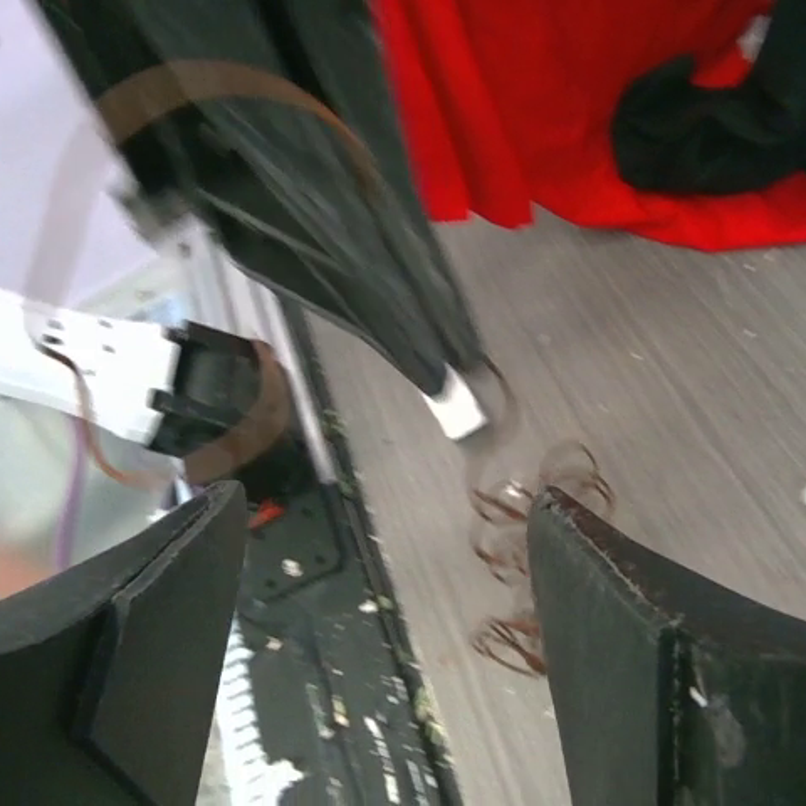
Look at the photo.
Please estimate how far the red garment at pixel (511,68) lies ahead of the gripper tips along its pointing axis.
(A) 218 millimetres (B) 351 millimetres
(B) 351 millimetres
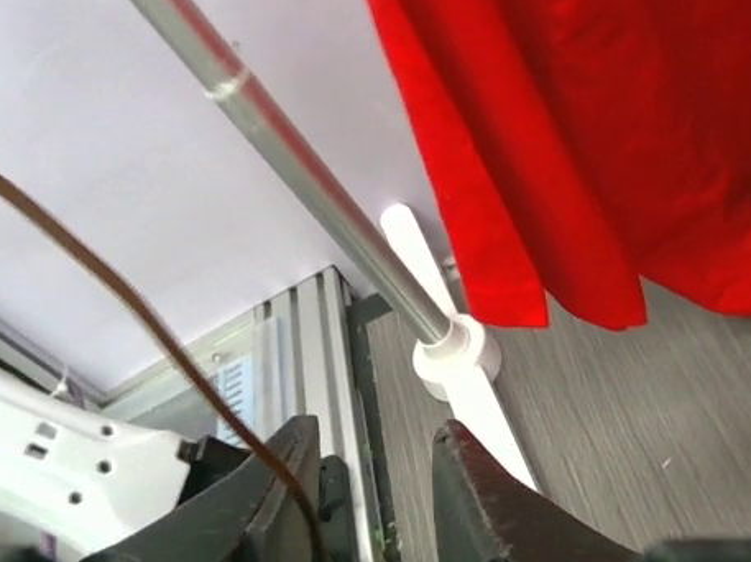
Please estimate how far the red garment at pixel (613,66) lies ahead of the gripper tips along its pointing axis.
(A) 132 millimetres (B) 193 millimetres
(B) 193 millimetres
